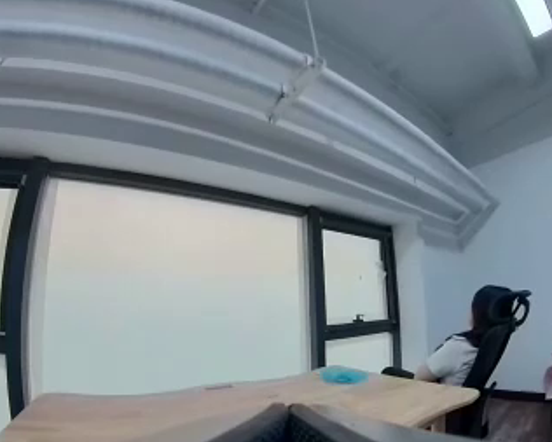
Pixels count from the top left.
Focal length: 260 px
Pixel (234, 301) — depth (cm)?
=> Maybe 143.2 centimeters.
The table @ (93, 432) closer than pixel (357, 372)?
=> yes
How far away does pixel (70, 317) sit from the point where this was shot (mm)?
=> The depth is 985 millimeters.
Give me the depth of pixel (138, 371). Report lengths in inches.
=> Its depth is about 41.4 inches.
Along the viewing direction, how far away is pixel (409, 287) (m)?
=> Estimated at 1.989 meters.
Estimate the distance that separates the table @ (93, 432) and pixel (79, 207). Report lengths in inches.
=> About 42.2 inches apart.
